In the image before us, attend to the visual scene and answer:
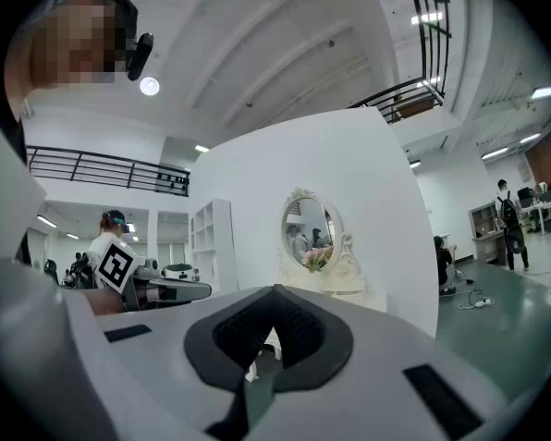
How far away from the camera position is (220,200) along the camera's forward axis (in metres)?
1.762

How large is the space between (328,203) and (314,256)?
383 mm

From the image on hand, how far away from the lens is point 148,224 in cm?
245.4

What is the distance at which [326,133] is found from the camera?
1.021 m

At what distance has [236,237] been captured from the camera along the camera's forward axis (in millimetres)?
1704

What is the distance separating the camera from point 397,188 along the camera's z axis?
69.9cm

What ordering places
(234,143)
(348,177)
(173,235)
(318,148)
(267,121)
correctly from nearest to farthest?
(348,177) < (318,148) < (234,143) < (173,235) < (267,121)

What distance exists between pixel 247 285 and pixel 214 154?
2.344 m

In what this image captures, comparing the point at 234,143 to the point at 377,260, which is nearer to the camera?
the point at 377,260

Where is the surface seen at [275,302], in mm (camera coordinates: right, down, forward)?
(0, 65, 101)

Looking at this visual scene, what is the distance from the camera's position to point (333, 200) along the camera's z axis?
97.4 cm

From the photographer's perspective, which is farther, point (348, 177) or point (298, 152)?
point (298, 152)

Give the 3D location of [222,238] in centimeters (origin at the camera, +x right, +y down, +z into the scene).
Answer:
(-65.3, 21.8, 165.2)

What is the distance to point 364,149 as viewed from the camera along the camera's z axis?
2.715 feet

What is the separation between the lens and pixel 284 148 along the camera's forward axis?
1.306 metres

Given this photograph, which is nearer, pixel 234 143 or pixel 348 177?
pixel 348 177

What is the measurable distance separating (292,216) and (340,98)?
189.16 inches

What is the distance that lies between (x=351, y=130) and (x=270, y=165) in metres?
0.839

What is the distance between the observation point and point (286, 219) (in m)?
1.226

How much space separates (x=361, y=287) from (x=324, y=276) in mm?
280

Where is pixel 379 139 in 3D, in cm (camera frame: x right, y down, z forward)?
(72.8, -56.4, 75.8)

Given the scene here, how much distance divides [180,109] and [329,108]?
5.030 m

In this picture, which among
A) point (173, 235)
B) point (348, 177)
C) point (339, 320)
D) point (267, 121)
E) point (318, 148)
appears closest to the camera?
point (339, 320)
